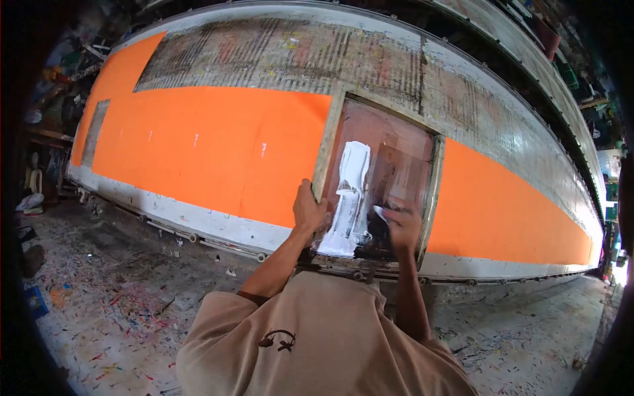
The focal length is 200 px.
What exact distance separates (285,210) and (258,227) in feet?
0.37

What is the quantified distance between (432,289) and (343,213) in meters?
1.29

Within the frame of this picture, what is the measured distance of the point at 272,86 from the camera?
2.143 ft

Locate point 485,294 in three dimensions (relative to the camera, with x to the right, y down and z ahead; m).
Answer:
(1.624, 0.912, 1.400)

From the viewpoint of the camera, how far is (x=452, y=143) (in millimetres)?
706

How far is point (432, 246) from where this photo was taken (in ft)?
2.45

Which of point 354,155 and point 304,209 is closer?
point 304,209

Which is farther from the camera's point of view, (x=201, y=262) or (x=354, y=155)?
(x=201, y=262)

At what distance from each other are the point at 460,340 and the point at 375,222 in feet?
3.51

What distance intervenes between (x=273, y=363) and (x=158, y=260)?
148.2 centimetres

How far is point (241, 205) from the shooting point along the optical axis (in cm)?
66.0

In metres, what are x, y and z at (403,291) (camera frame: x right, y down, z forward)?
(0.204, 0.224, 0.458)

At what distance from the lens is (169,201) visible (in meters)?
0.64

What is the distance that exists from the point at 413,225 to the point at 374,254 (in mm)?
203

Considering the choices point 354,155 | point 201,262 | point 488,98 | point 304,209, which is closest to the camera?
point 304,209

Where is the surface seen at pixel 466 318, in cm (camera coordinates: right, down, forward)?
(111.6, 89.7, 110.6)

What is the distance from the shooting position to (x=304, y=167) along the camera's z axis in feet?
2.18

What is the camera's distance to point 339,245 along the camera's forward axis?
2.023 feet

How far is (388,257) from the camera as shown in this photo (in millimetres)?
660

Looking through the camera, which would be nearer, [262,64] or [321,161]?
[321,161]

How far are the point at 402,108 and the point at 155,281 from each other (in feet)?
4.95

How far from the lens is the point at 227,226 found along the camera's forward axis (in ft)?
2.15

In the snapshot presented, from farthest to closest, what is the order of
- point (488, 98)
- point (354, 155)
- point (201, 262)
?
point (201, 262) → point (488, 98) → point (354, 155)
